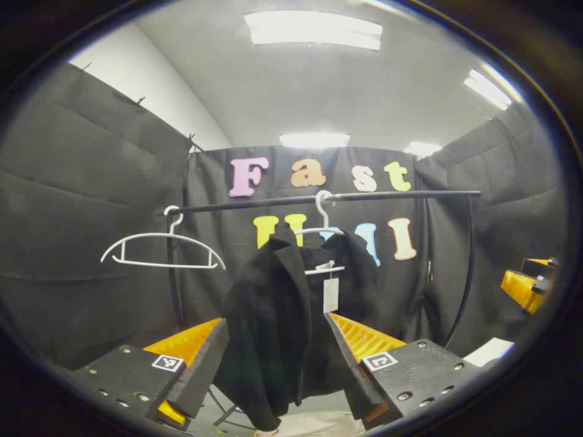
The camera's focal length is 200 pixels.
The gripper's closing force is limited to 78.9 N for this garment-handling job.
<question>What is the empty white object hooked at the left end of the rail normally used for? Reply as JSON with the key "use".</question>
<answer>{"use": "hanging up clothes"}</answer>
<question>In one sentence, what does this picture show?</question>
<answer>A fisheye view shows a gripper with orange-and-black jaws in front of clothing and hangers on a rail, with colorful letters on black fabric behind.</answer>
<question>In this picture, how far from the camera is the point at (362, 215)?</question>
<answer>Somewhere near 117.5 centimetres.</answer>
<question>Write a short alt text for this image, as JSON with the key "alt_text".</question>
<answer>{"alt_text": "Fisheye view of gripper jaws near a black garment hanging on a rail, with colorful letters behind"}</answer>
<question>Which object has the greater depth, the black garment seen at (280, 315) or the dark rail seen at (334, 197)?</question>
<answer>The dark rail is the more distant one.</answer>
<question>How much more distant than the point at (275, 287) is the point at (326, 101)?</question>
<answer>Looks like 188.2 centimetres.</answer>
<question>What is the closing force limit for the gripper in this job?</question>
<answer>The closing force limit is 78.9 N.</answer>
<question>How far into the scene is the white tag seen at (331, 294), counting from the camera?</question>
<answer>Roughly 43.1 centimetres from the viewpoint.</answer>
